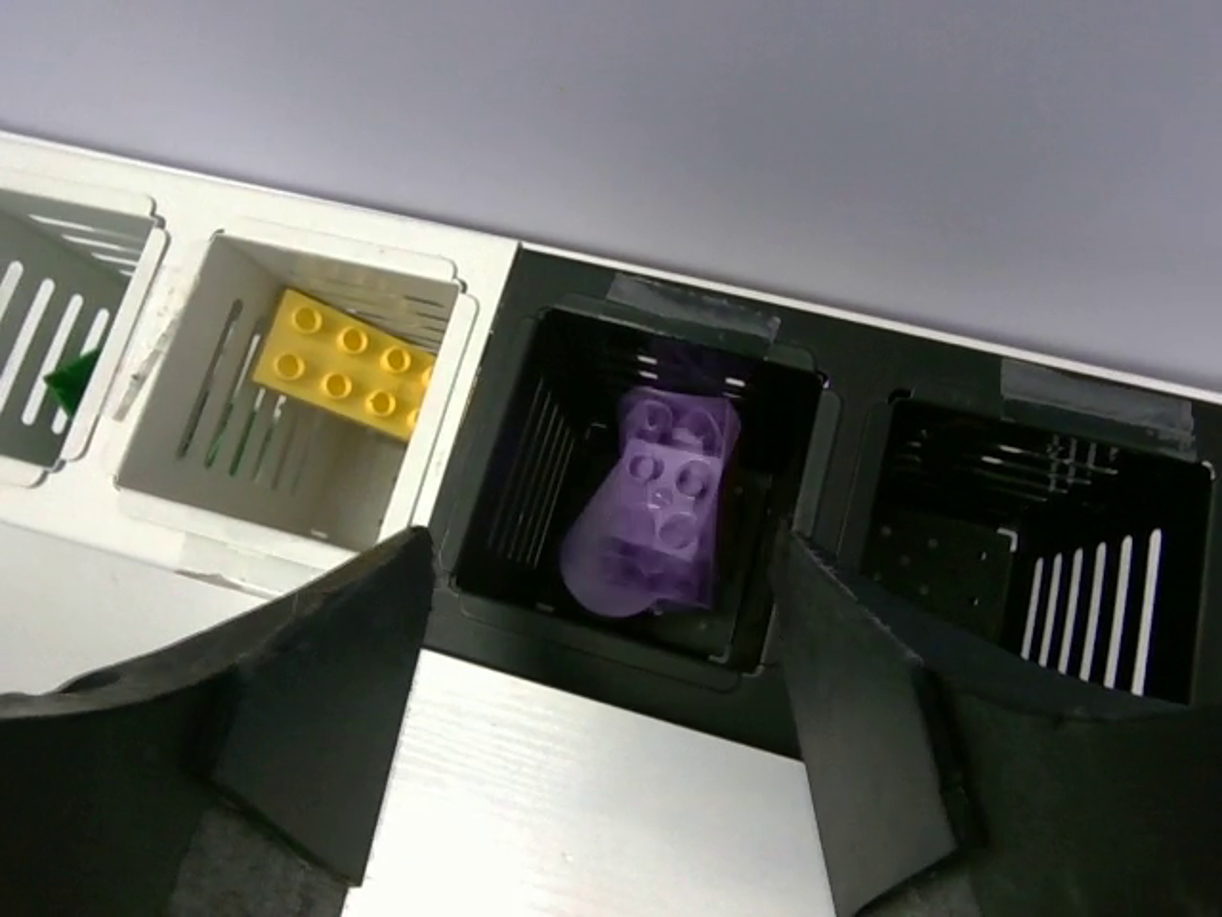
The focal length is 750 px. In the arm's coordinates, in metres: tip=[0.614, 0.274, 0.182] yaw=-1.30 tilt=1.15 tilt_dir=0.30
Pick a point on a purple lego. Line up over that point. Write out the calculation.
Purple lego: pixel (659, 501)
Where the gripper would land: (631, 587)
Error right in the picture ≈ 0.009 m
Error up in the picture ≈ 0.025 m
Picture right, in the arm's axes = (cos(yaw), sin(yaw)) = (cos(-1.30), sin(-1.30)) = (0.267, -0.964)
Picture up, in the arm's axes = (-sin(yaw), cos(yaw)) = (0.964, 0.267)
Move = error right * picture right + error up * picture up = 0.009 * (0.267, -0.964) + 0.025 * (0.964, 0.267) = (0.027, -0.002) m
Goal = tip + move = (0.614, 0.274) + (0.027, -0.002) = (0.641, 0.272) m
Length of the move = sqrt(0.027^2 + (-0.002)^2) = 0.027 m
Lined up before moving (within 0.02 m)? 0.027 >= 0.02, so no
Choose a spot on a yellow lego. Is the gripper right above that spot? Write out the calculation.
Yellow lego: pixel (346, 362)
Where the gripper would land: (631, 587)
Error right in the picture ≈ -0.094 m
Error up in the picture ≈ 0.074 m
Picture right, in the arm's axes = (cos(yaw), sin(yaw)) = (cos(-1.30), sin(-1.30)) = (0.267, -0.964)
Picture up, in the arm's axes = (-sin(yaw), cos(yaw)) = (0.964, 0.267)
Move = error right * picture right + error up * picture up = -0.094 * (0.267, -0.964) + 0.074 * (0.964, 0.267) = (0.046, 0.110) m
Goal = tip + move = (0.614, 0.274) + (0.046, 0.110) = (0.660, 0.384) m
Length of the move = sqrt(0.046^2 + 0.110^2) = 0.119 m
Lined up (within 0.02 m)? 0.119 >= 0.02, so no
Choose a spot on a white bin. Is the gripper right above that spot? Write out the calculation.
White bin: pixel (472, 325)
Where the gripper would land: (631, 587)
Error right in the picture ≈ -0.037 m
Error up in the picture ≈ 0.063 m
Picture right, in the arm's axes = (cos(yaw), sin(yaw)) = (cos(-1.30), sin(-1.30)) = (0.267, -0.964)
Picture up, in the arm's axes = (-sin(yaw), cos(yaw)) = (0.964, 0.267)
Move = error right * picture right + error up * picture up = -0.037 * (0.267, -0.964) + 0.063 * (0.964, 0.267) = (0.051, 0.052) m
Goal = tip + move = (0.614, 0.274) + (0.051, 0.052) = (0.665, 0.326) m
Length of the move = sqrt(0.051^2 + 0.052^2) = 0.073 m
Lined up (within 0.02 m)? 0.073 >= 0.02, so no
